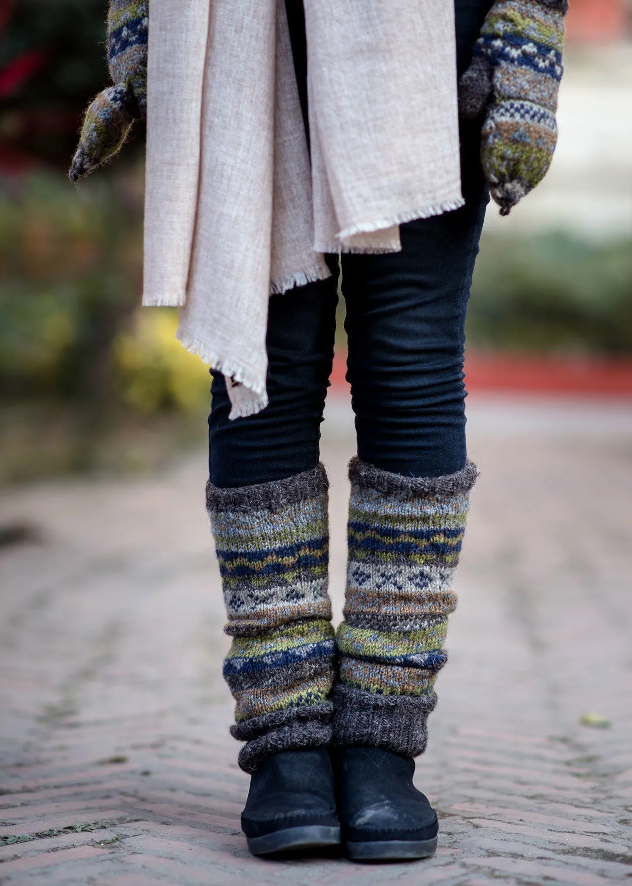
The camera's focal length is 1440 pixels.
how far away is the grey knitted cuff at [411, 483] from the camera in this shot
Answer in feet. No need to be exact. 5 feet
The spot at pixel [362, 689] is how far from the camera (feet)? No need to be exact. 5 feet
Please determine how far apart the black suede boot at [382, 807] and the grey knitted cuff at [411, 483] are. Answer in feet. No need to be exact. 1 foot
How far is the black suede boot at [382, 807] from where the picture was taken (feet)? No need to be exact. 5 feet
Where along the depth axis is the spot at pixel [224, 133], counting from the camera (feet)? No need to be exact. 5 feet
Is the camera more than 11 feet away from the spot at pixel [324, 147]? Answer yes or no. no
